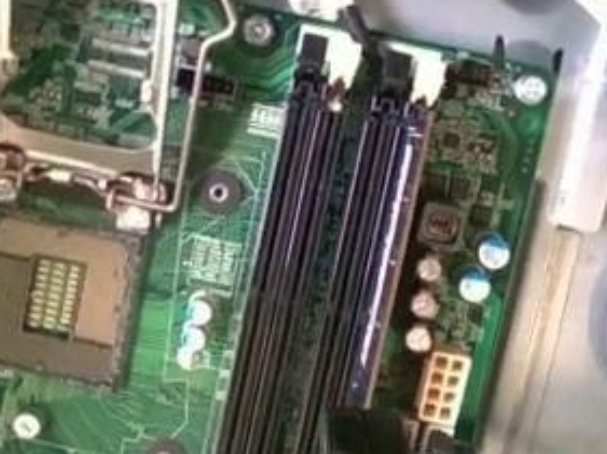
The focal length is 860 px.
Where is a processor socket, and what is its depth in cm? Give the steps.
Location: (55, 292)
Edge pixels: (42, 370), (69, 227)
Size in pixels = √((69 − 42)² + (370 − 227)²) = 146 px
Real size ≈ 3.9 cm
Depth = focal length × real size ÷ size in pixels = 860 × 3.9 ÷ 146 = 23.0 cm
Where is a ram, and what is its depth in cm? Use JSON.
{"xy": [381, 251], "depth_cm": 21.2}
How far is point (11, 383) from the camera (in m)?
0.23
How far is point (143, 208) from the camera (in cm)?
22.3
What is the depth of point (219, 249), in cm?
22.7
